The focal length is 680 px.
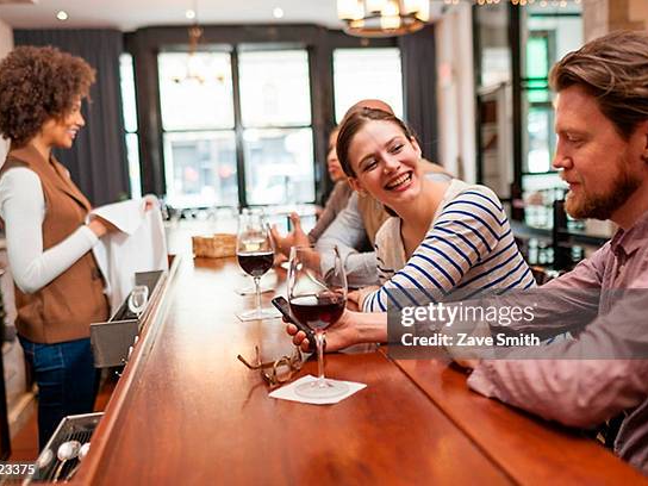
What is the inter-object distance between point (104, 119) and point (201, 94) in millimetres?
1214

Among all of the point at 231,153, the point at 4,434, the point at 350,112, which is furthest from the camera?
the point at 231,153

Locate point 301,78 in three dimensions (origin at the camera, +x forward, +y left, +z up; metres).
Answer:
(8.42, 0.27, 2.05)

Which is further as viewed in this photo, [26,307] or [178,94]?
[178,94]

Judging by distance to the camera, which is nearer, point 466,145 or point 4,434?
point 4,434

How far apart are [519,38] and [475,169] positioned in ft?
5.61

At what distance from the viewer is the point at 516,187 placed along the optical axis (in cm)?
586

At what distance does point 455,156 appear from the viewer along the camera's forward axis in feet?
26.9

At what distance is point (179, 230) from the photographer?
14.0ft

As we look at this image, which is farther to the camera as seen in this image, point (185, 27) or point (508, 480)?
point (185, 27)

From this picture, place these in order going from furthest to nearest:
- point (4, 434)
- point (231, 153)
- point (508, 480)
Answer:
1. point (231, 153)
2. point (4, 434)
3. point (508, 480)

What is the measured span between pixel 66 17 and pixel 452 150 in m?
4.63

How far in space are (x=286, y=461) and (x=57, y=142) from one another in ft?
6.44

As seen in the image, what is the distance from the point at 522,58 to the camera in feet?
20.4

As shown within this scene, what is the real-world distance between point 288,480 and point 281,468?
29mm

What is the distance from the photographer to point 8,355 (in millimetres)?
3931

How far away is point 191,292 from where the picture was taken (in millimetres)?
1891

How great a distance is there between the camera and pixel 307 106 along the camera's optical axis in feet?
27.6

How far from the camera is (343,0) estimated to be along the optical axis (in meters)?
4.06

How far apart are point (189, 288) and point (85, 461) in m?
1.23

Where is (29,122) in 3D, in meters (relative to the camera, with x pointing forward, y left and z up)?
(2.29, 1.00, 0.41)

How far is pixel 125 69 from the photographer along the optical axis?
8.06 m

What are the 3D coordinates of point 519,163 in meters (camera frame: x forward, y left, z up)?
(6.41, -1.85, 0.75)
